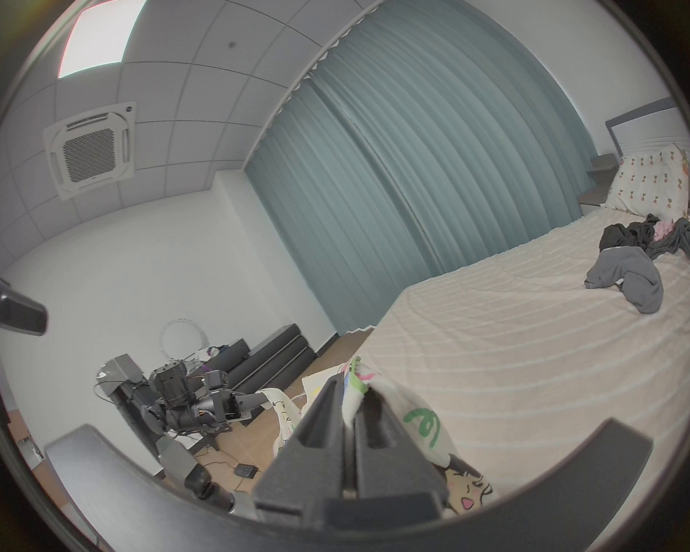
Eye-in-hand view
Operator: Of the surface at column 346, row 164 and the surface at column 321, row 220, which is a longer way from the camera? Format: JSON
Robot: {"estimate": "surface at column 321, row 220"}
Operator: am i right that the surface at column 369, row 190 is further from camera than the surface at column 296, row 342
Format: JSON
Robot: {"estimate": false}
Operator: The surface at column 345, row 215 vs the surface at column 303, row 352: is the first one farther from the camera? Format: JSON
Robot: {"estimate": false}
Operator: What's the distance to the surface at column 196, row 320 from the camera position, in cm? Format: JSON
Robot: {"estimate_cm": 177}
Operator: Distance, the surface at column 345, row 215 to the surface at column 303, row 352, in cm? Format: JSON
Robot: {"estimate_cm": 165}
